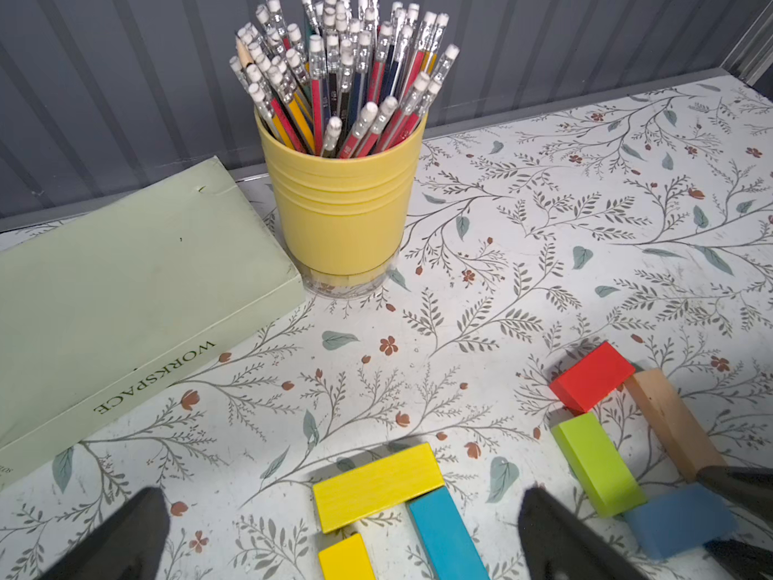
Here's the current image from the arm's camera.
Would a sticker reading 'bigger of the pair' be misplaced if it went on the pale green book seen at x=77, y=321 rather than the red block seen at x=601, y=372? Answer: No.
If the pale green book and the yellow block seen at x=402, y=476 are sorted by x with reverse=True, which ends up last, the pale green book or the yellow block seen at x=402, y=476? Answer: The pale green book.
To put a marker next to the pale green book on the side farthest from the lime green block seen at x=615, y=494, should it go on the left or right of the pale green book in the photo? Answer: Left.
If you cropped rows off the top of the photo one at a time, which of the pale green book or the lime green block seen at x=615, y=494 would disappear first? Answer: The pale green book.
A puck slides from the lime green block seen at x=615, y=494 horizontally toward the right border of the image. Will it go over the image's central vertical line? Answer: No.
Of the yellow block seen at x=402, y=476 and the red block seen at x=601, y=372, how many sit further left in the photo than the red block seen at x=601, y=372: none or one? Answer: One.
